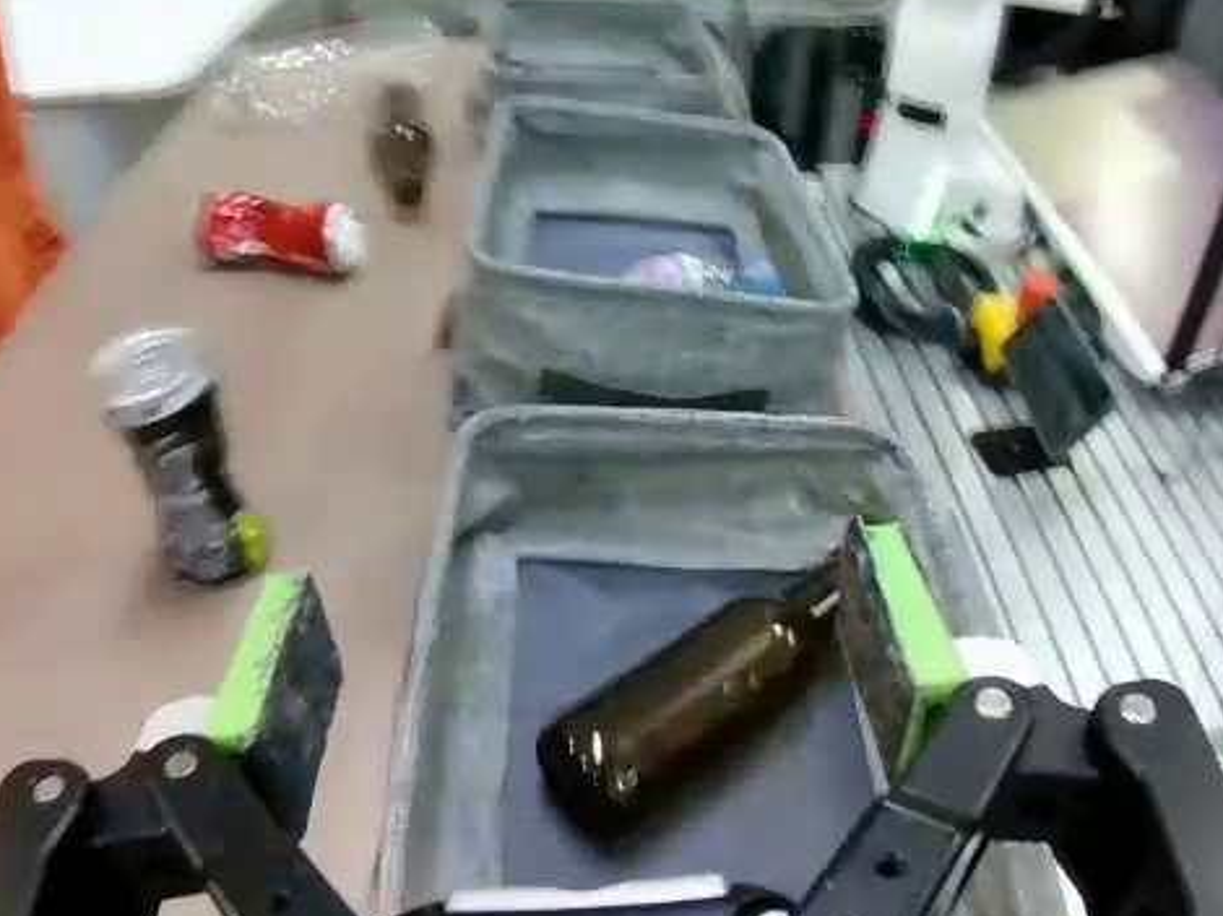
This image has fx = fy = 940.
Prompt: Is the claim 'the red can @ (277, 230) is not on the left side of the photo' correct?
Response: no

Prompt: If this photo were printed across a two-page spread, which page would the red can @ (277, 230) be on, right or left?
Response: left

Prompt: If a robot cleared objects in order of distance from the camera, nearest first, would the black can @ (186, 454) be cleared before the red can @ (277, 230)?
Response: yes

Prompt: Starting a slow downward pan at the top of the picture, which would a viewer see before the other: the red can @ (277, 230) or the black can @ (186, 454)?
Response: the red can

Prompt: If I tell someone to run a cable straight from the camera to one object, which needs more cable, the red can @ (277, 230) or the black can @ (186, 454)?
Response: the red can

